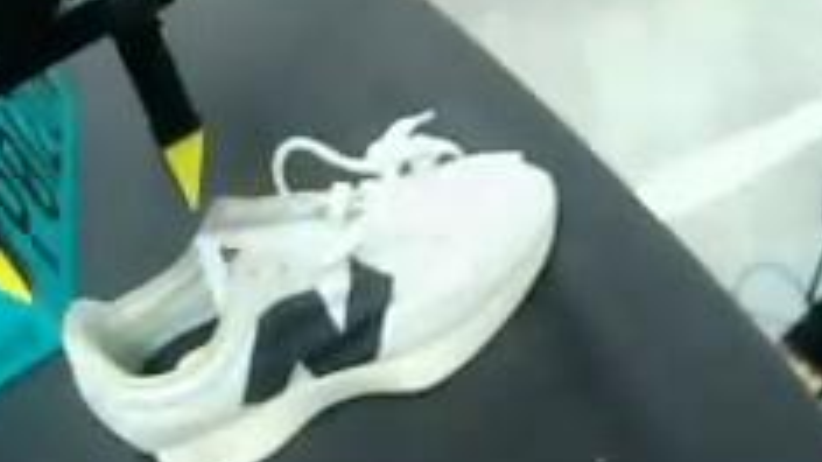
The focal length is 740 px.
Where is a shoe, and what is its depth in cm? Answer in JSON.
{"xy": [306, 306], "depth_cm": 36.2}
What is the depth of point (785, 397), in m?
0.36
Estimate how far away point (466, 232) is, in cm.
39.9
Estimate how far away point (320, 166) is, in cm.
55.1
